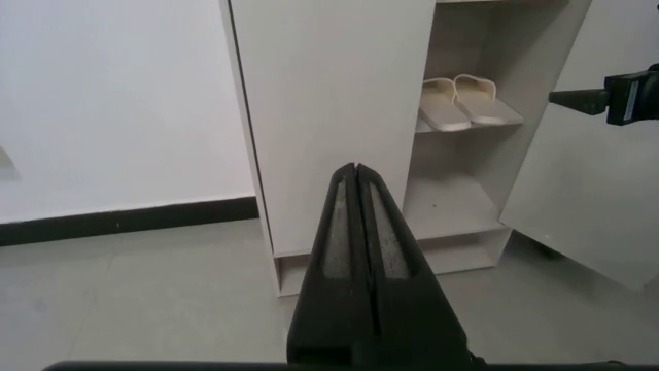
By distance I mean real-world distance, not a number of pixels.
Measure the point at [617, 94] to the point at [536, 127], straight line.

244 millimeters

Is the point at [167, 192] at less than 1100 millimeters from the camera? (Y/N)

Y

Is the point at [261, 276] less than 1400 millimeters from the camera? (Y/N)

Y

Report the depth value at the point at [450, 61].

I'd estimate 656 millimeters.

